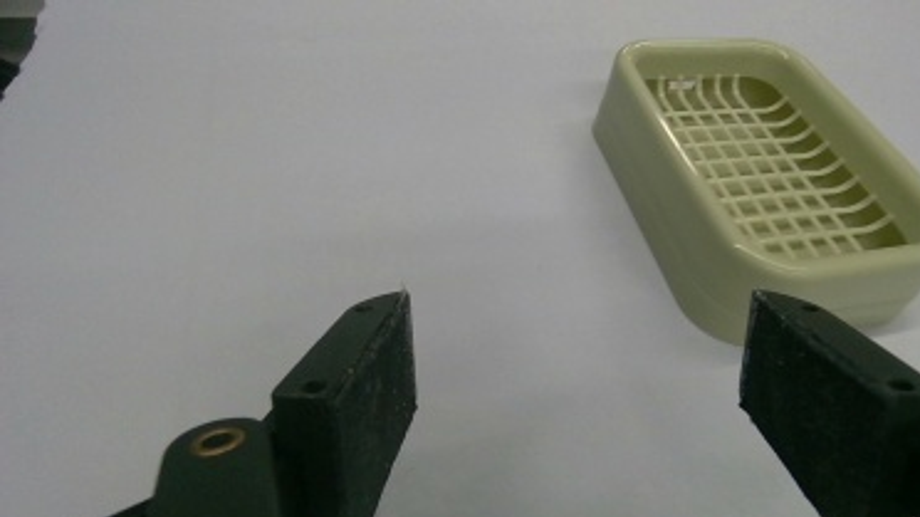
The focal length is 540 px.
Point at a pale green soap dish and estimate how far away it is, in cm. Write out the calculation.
Location: (780, 201)
Endpoints: (618, 53), (877, 320)
Size in the image = √((877 - 618)² + (320 - 53)²) = 372 px
Actual size ≈ 12.8 cm
Depth = focal length × actual size / size in the image = 540 × 12.8 / 372 = 18.6 cm
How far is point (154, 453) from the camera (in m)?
0.127
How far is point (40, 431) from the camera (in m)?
0.127
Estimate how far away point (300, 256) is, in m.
0.167
